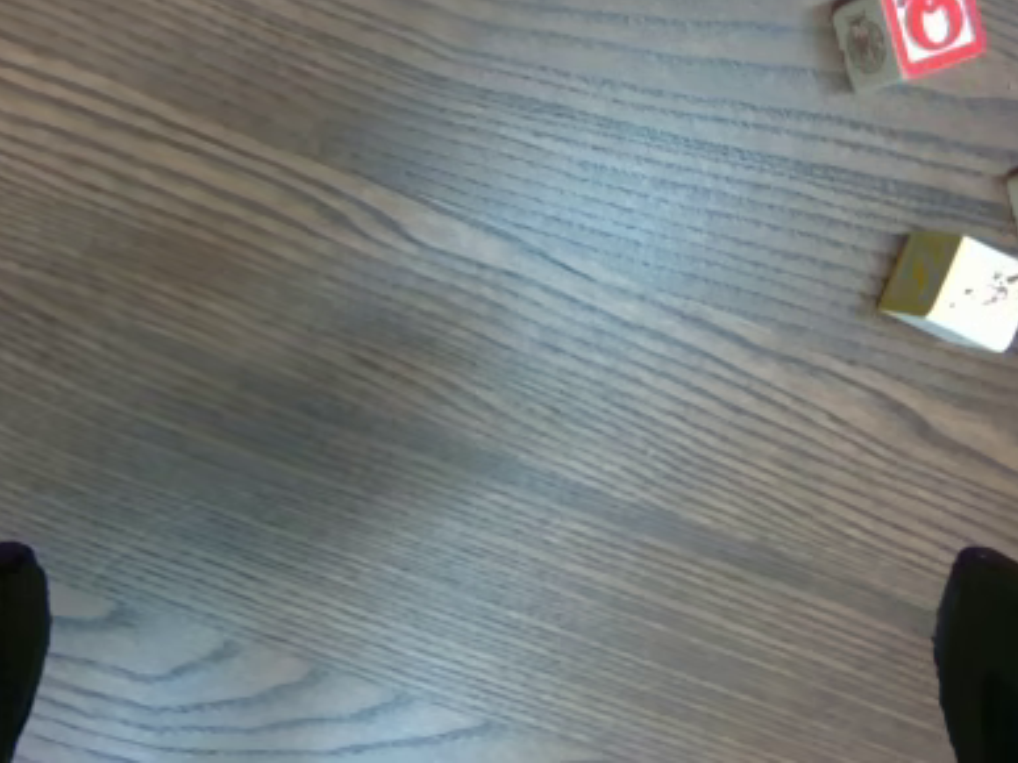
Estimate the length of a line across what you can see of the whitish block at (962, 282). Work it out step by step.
Real size ~ 3.2 cm
Endpoints: (940, 335), (980, 243)
Apparent size = sqrt((980 - 940)**2 + (335 - 243)**2) = 100 px
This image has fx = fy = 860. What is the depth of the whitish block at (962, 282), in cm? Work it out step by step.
Depth = focal length * real size / apparent size = 860 * 3.2 / 100 = 27.5 cm
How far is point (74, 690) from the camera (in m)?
0.286
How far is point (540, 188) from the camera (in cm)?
28.7
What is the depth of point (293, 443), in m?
0.286
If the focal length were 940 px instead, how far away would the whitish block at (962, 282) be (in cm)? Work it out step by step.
Depth = focal length * real size / apparent size = 940 * 3.2 / 100 = 30.1 cm
